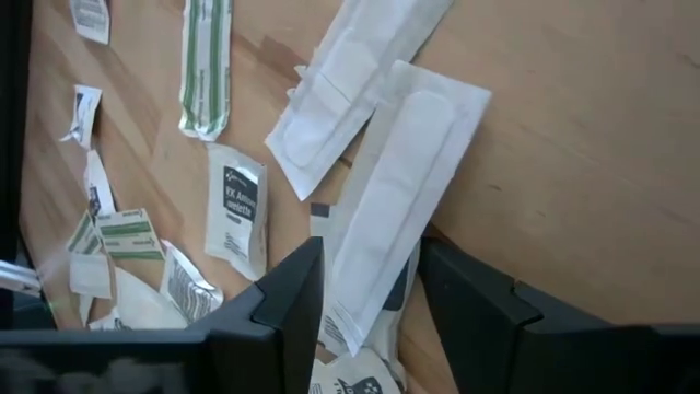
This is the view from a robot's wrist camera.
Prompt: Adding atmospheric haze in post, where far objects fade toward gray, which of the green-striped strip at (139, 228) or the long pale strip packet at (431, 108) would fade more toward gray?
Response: the green-striped strip

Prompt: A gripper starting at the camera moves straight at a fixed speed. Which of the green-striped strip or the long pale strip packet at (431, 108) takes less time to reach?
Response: the long pale strip packet

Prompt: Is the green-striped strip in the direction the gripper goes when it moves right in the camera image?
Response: no

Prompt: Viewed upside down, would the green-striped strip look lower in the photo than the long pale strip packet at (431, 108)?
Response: no

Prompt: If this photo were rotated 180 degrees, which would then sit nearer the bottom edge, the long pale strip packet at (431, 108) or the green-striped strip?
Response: the long pale strip packet

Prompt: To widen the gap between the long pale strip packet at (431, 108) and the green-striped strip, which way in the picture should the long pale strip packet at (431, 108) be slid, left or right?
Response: right

